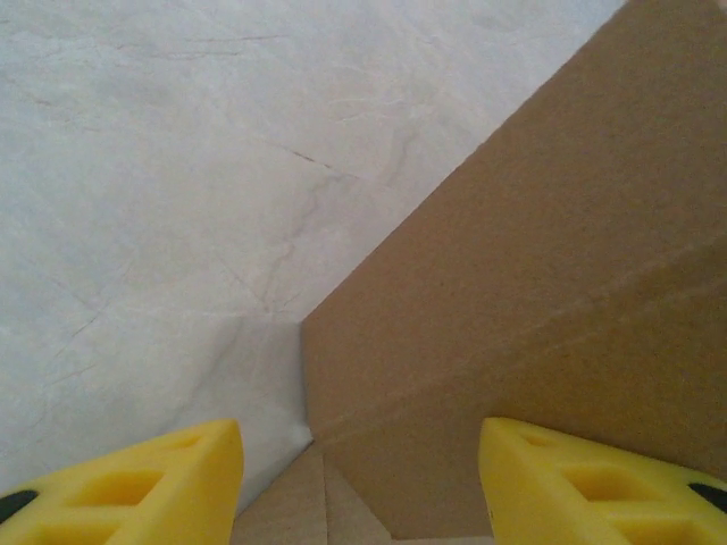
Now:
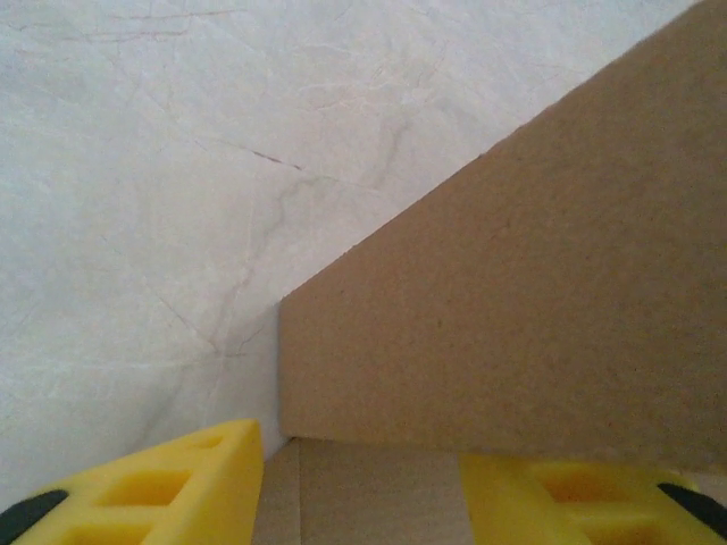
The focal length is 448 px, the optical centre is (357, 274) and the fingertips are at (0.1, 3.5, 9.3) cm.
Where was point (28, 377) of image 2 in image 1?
[130, 316]
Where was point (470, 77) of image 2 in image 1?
[466, 98]
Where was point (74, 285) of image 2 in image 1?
[160, 249]
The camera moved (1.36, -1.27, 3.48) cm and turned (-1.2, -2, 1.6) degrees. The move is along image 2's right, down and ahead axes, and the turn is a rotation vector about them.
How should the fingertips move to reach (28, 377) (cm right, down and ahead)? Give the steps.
Match in image 1: (130, 316)
Lens distortion: small
Without the rotation = (130, 316) rotated by (1.2, 2, -1.6) degrees = (151, 312)
Disparity in x = 151 - 28 = 123 px
Pixels from centre = 151 - 357 = -206 px
Depth = (focal length × move right - pixels from centre × move ahead) / disparity = (448 × 1.36 - (-206) × 3.48) / 123 = (609.28 - (-716.88)) / 123 = 1326.16 / 123 = 10.8 cm
Right of the camera = (x - centre x) × depth / focal length = (28 - 357) × 10.8 / 448 = -7.9 cm
Down from the camera = (y - centre y) × depth / focal length = (377 - 274) × 10.8 / 448 = 2.5 cm
From the fingertips = (right, down, depth) - fingertips = (-7.9, 2.5, 10.8) - (0.1, 3.5, 9.3) = (-8.0, -1.0, 1.5) cm
Between the fingers? no
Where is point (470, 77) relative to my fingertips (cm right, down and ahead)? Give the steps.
Match in image 1: (466, 98)
Lens distortion: small
Without the rotation = (466, 98) rotated by (1.2, 2, -1.6) degrees = (479, 82)
Disparity in x = 479 - 470 = 9 px, too small to triangulate
Depth by eye ≈ 21.9 cm
Right of the camera = (x - centre x) × depth / focal length = (470 - 357) × 21.9 / 448 = 5.5 cm
Down from the camera = (y - centre y) × depth / focal length = (77 - 274) × 21.9 / 448 = -9.6 cm
From the fingertips = (right, down, depth) - fingertips = (5.5, -9.6, 21.9) - (0.1, 3.5, 9.3) = (5.4, -13.1, 12.6) cm
Between the fingers? no
